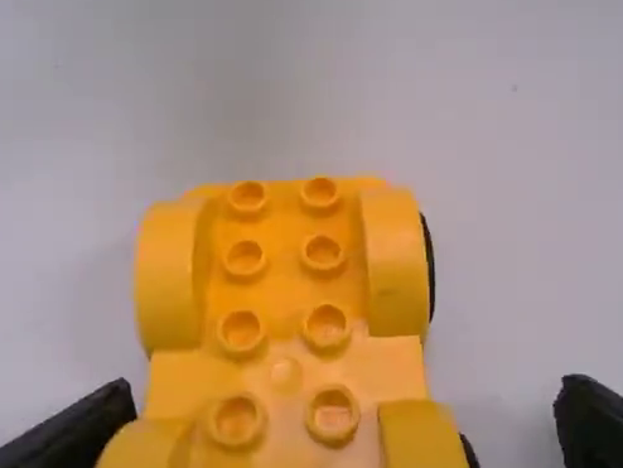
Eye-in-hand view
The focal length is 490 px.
1. Give me the range from the camera to the point at (14, 266).
136mm
2. Tell me if the point at (307, 49) is nearer to the camera than 100mm. Yes or no?
no
3. Is it the point at (411, 6) or the point at (230, 435) that's farther from the camera?
the point at (411, 6)
4. Could you estimate how far the point at (594, 112) is from the camera?
157mm
5. In the actual world, the point at (304, 120) is how far from the point at (230, 435)?
107mm
